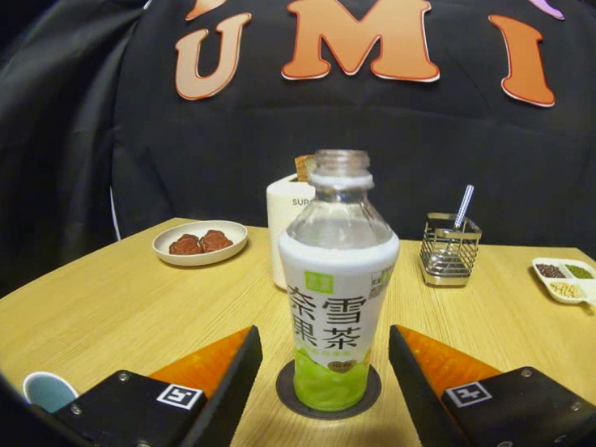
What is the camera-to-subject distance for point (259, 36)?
0.49 meters

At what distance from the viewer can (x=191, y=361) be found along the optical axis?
4.01 inches

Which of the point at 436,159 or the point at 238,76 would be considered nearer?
the point at 436,159

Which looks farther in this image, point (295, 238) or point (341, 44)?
point (341, 44)

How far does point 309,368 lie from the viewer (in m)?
0.13

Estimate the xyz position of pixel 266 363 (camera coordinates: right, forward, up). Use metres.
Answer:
(-0.032, 0.212, -0.147)

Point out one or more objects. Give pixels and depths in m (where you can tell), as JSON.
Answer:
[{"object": "bottle", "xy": [335, 287], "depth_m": 0.103}, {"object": "wooden table", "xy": [125, 303], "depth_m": 0.295}, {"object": "pale blue cup", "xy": [48, 390]}, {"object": "dark round coaster", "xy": [329, 415], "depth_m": 0.147}, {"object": "wire holder", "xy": [449, 249]}, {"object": "white cylinder", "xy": [285, 222]}]

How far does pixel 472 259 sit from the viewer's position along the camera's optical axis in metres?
0.31

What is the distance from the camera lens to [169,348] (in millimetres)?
222

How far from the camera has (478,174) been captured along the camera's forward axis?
429mm

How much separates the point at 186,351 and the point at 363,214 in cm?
23.5

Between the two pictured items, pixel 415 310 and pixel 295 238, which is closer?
pixel 295 238

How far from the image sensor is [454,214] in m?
0.35

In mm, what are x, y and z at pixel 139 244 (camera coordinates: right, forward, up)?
(-348, 508, -53)

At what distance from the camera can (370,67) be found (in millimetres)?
428

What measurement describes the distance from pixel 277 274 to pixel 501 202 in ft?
1.54

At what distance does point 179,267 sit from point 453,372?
0.42 meters

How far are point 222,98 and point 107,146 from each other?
1.838 ft
